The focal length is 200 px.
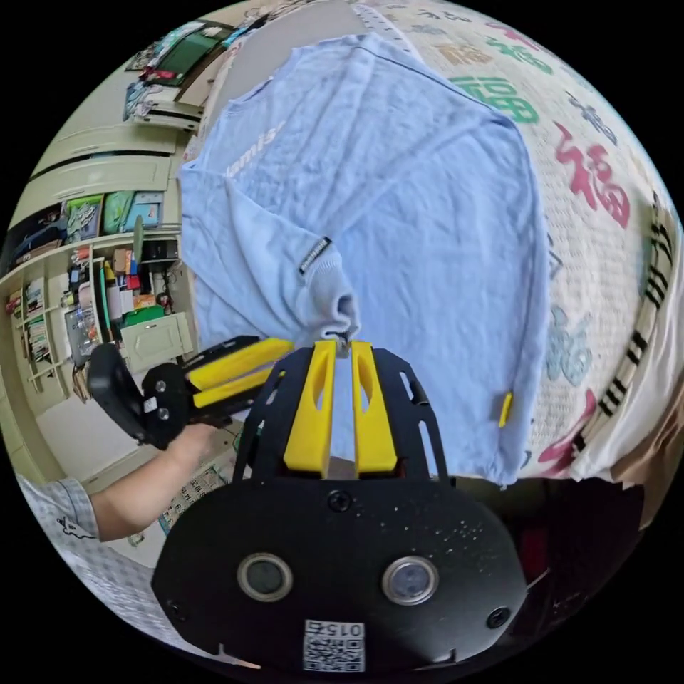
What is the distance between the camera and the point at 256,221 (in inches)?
10.05

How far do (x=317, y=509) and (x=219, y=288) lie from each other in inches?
16.15

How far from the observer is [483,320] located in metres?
0.174

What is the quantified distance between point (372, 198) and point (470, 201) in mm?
103

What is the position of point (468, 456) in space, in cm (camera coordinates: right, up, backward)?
(17.1, -14.6, -21.8)

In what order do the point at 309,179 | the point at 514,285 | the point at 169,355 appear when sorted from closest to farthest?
the point at 514,285 < the point at 309,179 < the point at 169,355

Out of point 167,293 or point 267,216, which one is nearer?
point 267,216

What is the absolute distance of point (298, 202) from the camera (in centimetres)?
21.7

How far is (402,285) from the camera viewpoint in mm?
200

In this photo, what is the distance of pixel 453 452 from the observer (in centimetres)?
22.6

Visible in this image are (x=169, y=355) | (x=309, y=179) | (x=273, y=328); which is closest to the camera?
(x=309, y=179)

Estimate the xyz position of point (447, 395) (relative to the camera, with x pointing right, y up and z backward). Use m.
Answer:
(0.122, -0.055, -0.212)

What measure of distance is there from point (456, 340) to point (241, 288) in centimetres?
32.9

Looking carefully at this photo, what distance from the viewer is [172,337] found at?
1.679 meters

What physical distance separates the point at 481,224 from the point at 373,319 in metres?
0.156

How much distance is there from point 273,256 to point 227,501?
288 millimetres

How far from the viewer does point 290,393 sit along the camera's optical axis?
3.28 inches

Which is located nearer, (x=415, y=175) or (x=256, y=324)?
(x=415, y=175)

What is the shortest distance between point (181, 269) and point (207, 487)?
2.151m

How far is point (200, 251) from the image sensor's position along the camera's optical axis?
1.145 feet

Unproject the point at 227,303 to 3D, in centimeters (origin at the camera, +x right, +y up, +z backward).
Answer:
(-22.2, 8.6, -34.0)

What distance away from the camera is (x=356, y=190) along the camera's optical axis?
0.184 m
